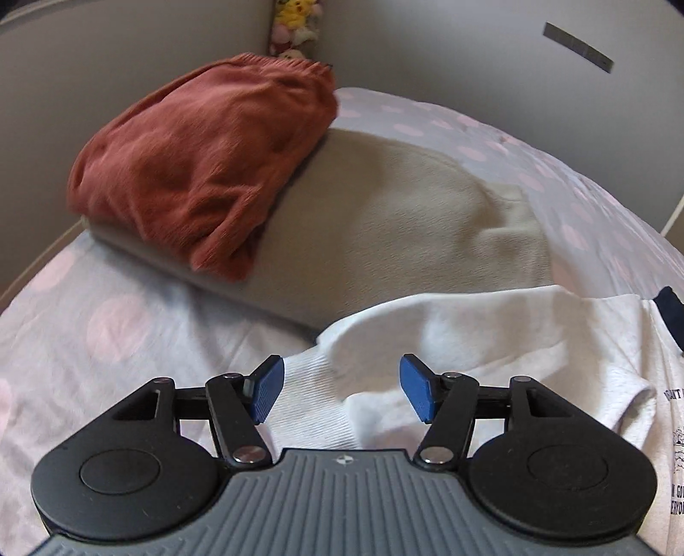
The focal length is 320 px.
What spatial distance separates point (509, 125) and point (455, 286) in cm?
165.4

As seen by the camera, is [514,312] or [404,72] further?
[404,72]

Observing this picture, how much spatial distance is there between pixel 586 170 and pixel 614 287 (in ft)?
4.748

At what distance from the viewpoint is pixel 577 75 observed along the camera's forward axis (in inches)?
41.27

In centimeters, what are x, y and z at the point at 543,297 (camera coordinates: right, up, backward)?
(18.3, -1.0, -25.1)

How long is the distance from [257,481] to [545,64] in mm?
1915

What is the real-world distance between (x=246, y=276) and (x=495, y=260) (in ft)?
0.743

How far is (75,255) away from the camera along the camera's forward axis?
28.2cm

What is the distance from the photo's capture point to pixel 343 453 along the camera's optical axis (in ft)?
0.204

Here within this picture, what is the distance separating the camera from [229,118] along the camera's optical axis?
240mm

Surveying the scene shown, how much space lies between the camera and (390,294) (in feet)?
0.818

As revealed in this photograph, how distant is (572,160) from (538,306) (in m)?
1.720

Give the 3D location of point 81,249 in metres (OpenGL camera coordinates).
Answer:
(-0.320, 0.046, -0.289)

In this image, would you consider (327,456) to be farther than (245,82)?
No

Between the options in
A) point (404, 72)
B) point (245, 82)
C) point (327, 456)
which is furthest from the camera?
point (404, 72)

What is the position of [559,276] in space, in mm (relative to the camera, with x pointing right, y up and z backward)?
(317, 15, -391)

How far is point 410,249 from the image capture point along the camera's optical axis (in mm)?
269

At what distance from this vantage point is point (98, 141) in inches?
9.45

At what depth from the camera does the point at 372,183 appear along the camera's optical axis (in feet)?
1.039

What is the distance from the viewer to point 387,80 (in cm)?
151.4

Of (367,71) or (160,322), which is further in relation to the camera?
(367,71)

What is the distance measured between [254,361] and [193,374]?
0.052m

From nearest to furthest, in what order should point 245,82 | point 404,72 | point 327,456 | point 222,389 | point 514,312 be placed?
point 327,456 < point 222,389 < point 514,312 < point 245,82 < point 404,72
